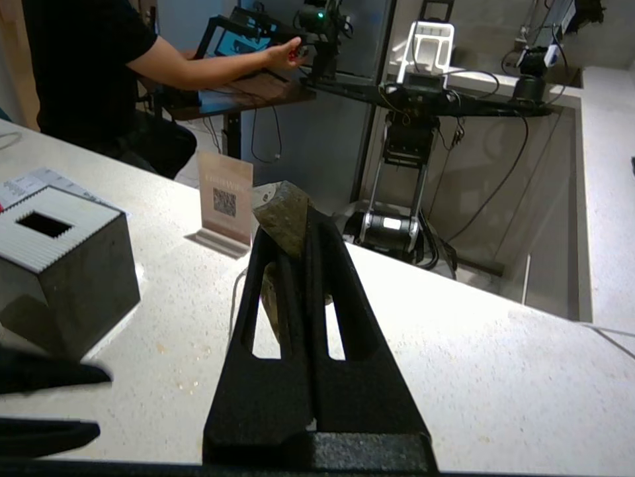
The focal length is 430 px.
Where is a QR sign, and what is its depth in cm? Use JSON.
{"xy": [226, 198], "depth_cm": 66.9}
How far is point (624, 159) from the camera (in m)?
1.028
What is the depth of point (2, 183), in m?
0.873
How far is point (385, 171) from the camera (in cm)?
153.5
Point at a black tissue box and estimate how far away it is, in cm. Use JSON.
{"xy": [47, 272], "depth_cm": 44.0}
